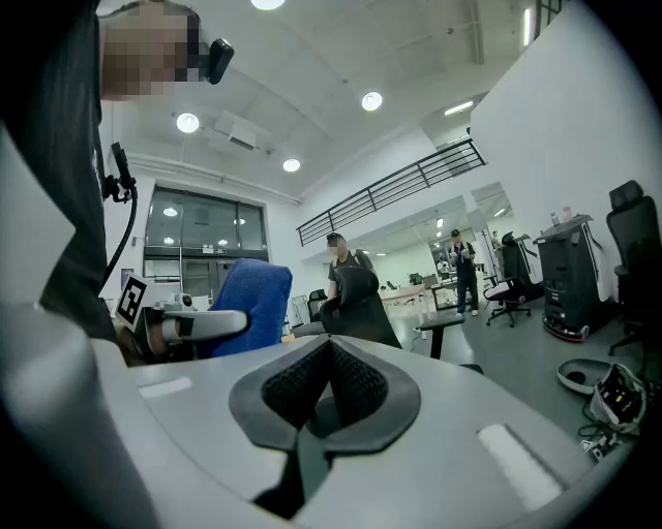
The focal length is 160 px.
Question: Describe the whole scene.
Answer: A wide-angle view shows a bright, high-ceilinged workspace with white walls, round ceiling lights and an upper level behind a black railing. A person in dark clothing stands close by on the left, and two more people are further back among office chairs and equipment. A dark gripper is in the foreground over a pale surface.

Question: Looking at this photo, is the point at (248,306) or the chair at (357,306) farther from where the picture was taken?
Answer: chair

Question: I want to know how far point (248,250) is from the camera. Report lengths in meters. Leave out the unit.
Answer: 4.57

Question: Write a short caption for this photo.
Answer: Gripper's view of a busy, high-ceilinged workspace

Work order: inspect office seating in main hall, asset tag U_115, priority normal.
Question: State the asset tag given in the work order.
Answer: The asset tag in the work order is U_115.

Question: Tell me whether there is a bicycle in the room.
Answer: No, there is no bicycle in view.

